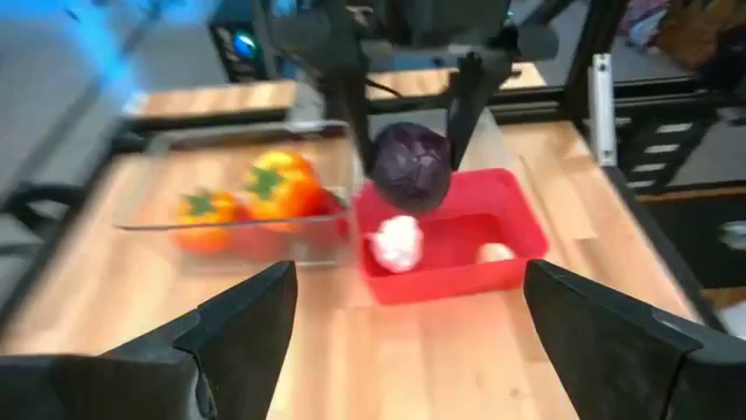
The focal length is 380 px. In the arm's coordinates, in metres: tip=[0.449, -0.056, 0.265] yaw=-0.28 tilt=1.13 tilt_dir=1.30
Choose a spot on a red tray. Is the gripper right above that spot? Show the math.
Red tray: pixel (449, 247)
Where the gripper would land: below the picture
Error right in the picture ≈ 0.066 m
Error up in the picture ≈ 0.222 m
Picture right, in the arm's axes = (cos(yaw), sin(yaw)) = (cos(-0.28), sin(-0.28)) = (0.961, -0.276)
Picture up, in the arm's axes = (-sin(yaw), cos(yaw)) = (0.276, 0.961)
Move = error right * picture right + error up * picture up = 0.066 * (0.961, -0.276) + 0.222 * (0.276, 0.961) = (0.125, 0.195) m
Target = tip + move = (0.449, -0.056) + (0.125, 0.195) = (0.574, 0.139) m
Distance to move = sqrt(0.125^2 + 0.195^2) = 0.232 m
Lined up (within 0.02 m)? 0.232 >= 0.02, so no
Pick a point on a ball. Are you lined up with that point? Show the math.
Ball: pixel (409, 167)
Where the gripper would land: below the picture
Error right in the picture ≈ 0.009 m
Error up in the picture ≈ 0.131 m
Picture right, in the arm's axes = (cos(yaw), sin(yaw)) = (cos(-0.28), sin(-0.28)) = (0.961, -0.276)
Picture up, in the arm's axes = (-sin(yaw), cos(yaw)) = (0.276, 0.961)
Move = error right * picture right + error up * picture up = 0.009 * (0.961, -0.276) + 0.131 * (0.276, 0.961) = (0.045, 0.123) m
Target = tip + move = (0.449, -0.056) + (0.045, 0.123) = (0.494, 0.067) m
Distance to move = sqrt(0.045^2 + 0.123^2) = 0.131 m
Lined up (within 0.02 m)? 0.131 >= 0.02, so no
